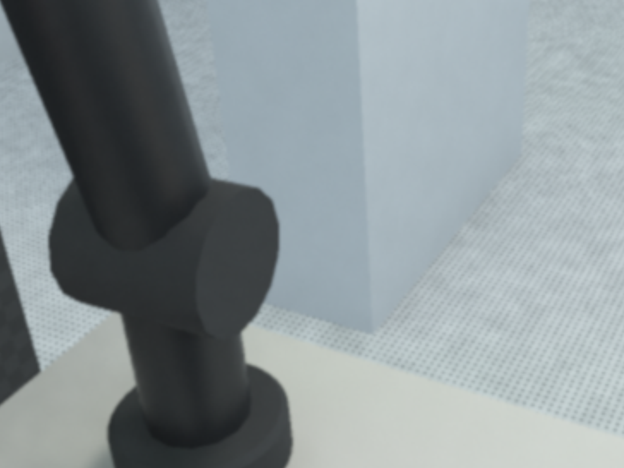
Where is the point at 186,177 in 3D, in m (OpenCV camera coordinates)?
(-0.056, -0.026, 0.458)

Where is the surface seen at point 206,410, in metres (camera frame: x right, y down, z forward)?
(-0.055, 0.094, 0.533)

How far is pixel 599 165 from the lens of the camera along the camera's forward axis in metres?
2.511

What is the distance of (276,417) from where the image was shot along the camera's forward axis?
55.9 cm

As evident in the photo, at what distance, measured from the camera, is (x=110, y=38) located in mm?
401

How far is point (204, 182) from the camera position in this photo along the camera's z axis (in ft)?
1.556

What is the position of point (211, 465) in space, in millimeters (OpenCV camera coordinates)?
(-52, 123, 533)

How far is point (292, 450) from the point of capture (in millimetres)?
579

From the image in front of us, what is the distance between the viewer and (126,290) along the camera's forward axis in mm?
481

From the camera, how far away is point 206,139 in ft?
9.094

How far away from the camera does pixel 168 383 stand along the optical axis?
521 mm

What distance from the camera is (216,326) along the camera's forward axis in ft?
1.587
